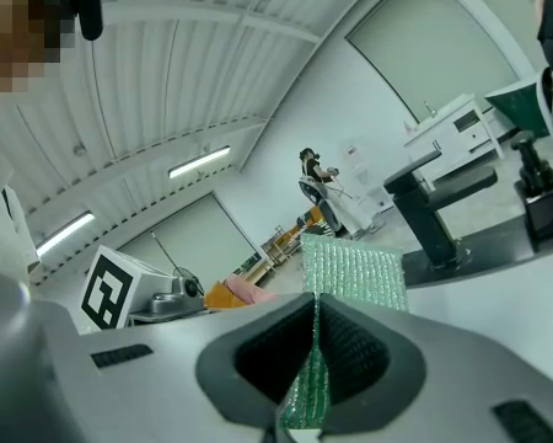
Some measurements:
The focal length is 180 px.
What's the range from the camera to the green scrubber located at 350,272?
roughly 0.4 ft
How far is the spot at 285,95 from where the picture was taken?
roughly 9.7 ft
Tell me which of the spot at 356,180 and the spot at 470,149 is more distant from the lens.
the spot at 356,180
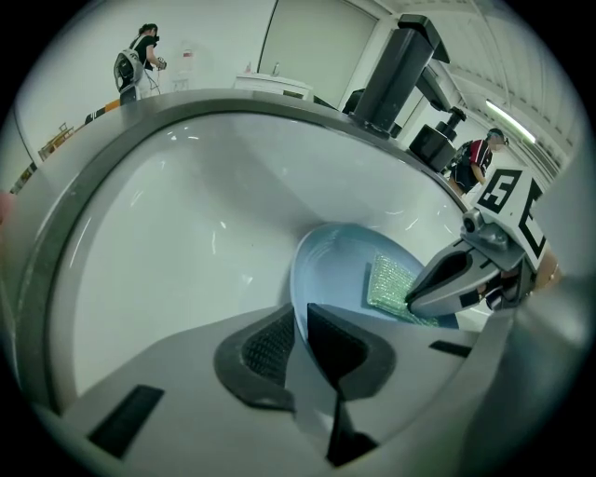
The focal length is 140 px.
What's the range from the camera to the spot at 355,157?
roughly 0.5 ft
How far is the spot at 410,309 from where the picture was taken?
roughly 0.4 ft
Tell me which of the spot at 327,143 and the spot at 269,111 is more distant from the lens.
the spot at 327,143
